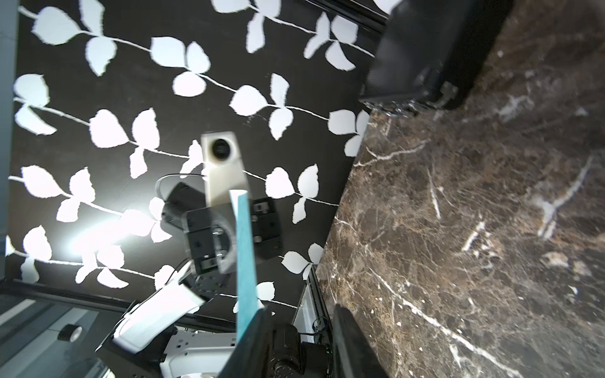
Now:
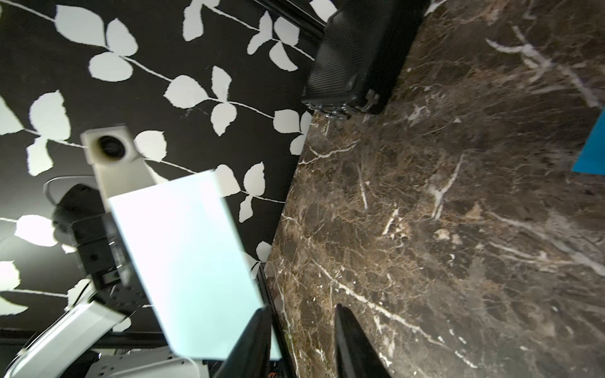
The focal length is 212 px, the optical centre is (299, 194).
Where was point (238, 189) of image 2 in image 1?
[293, 191]
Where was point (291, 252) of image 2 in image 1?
[345, 258]
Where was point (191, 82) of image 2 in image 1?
[252, 90]
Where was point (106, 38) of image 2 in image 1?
[186, 60]
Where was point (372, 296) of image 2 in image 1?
[447, 321]
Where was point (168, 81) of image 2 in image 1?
[233, 92]
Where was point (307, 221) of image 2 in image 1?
[364, 227]
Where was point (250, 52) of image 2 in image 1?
[307, 56]
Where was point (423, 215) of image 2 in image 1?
[524, 233]
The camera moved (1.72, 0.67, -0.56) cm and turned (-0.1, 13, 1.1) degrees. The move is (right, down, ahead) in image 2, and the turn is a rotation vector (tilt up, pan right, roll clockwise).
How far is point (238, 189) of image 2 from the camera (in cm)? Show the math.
Match in image 1: (293, 191)
Lens distortion: small
With the camera's turn undone = (293, 191) rotated by (0.1, -13, -1.1) degrees = (244, 191)
Disparity in x = 244 - 238 = 6 px, too small to triangulate
Depth by eye: about 68.3 cm
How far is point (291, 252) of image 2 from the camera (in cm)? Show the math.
Match in image 1: (345, 258)
Lens distortion: small
With the camera's turn undone = (345, 258) rotated by (0.1, -13, -1.1) degrees = (297, 256)
Disparity in x = 297 - 291 = 6 px, too small to triangulate
Depth by eye: about 55.0 cm
